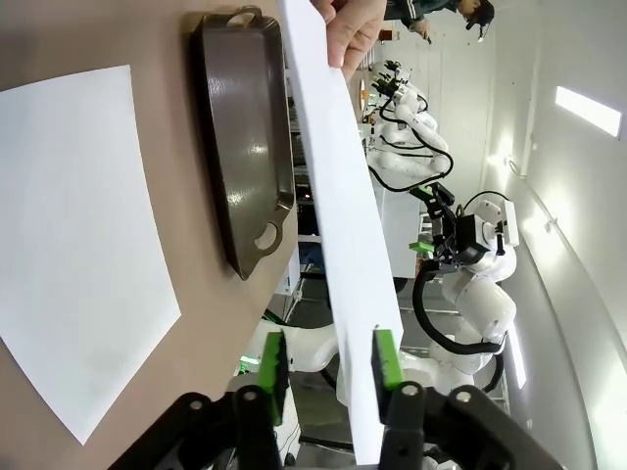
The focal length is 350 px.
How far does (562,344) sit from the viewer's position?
244.7 cm

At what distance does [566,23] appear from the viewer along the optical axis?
2092mm

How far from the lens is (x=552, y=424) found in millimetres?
2339

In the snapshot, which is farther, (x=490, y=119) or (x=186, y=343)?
(x=490, y=119)

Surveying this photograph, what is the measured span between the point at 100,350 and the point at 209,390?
0.26 m

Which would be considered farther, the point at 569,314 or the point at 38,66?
the point at 569,314

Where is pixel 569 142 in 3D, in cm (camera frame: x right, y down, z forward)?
(218.9, -93.1, 241.7)

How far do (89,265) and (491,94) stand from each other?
5060 millimetres

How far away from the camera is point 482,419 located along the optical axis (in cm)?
8.5

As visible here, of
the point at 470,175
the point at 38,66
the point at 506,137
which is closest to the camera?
the point at 38,66

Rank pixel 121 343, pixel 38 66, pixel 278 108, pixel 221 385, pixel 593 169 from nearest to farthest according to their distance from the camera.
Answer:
pixel 38 66 < pixel 121 343 < pixel 221 385 < pixel 278 108 < pixel 593 169

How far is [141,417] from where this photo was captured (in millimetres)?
333

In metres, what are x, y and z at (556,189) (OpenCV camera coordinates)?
(2.196, -0.553, 2.692)

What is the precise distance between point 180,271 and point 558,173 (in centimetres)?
332.4

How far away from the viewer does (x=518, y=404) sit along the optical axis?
3.03 m

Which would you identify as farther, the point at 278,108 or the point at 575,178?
the point at 575,178

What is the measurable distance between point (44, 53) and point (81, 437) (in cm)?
32.5

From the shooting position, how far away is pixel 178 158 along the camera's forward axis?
0.39 meters

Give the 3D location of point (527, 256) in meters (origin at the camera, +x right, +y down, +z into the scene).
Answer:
(2.242, 0.067, 3.315)

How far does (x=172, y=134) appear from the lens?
1.209ft

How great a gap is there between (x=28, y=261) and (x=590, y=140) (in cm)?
315.4

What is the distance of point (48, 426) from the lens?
0.667ft

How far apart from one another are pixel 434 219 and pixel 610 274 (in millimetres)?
2296
